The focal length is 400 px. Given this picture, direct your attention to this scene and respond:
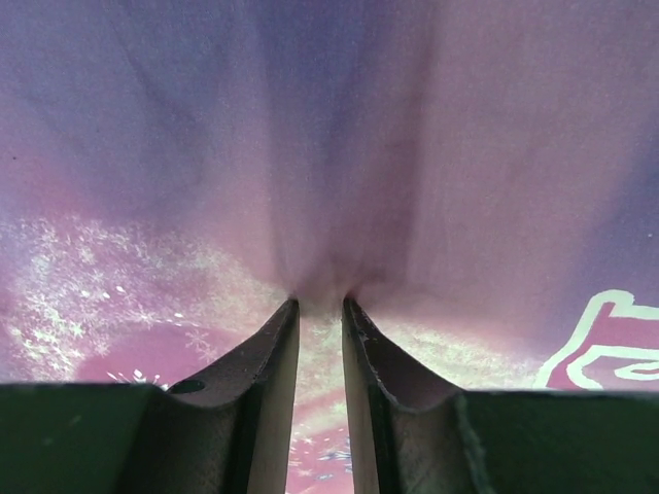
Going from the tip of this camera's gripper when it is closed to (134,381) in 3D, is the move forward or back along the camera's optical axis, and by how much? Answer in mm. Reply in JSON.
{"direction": "forward", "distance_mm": 50}

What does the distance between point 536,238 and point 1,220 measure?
17.1 centimetres

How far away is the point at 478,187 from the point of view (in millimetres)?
104

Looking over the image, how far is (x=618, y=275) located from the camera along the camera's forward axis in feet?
0.386

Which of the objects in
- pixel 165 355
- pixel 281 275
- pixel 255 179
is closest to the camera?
pixel 255 179

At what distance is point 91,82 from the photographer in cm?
9.7

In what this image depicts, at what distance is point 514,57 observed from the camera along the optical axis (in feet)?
0.270

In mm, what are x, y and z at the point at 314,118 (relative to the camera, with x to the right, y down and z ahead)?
(-4, -32, 97)

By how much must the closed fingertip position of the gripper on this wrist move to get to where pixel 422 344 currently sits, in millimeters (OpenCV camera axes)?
(39, 15, 2)

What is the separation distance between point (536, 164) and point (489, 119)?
0.017 m

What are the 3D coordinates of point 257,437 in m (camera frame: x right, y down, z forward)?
(-0.011, 0.029, 0.062)

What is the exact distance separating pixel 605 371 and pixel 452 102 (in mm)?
124

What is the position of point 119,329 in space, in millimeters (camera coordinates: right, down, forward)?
(-89, 34, 171)

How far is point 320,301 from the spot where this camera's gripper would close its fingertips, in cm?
0.7

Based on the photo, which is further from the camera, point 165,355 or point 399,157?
point 165,355

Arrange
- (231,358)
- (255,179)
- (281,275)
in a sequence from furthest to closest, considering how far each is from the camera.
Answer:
(281,275) > (255,179) > (231,358)

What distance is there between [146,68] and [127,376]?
158mm

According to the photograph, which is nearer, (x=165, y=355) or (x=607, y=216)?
(x=607, y=216)

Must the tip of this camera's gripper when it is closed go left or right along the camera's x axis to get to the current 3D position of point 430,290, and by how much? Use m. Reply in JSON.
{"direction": "right", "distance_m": 0.037}

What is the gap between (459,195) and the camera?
0.350 ft

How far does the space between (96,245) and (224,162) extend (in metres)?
0.063

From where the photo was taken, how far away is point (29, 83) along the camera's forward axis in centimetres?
10.0

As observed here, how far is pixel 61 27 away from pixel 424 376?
109 mm

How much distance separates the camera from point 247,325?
0.515ft

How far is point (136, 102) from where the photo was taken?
9.9cm

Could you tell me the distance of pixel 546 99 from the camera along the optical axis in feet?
0.287
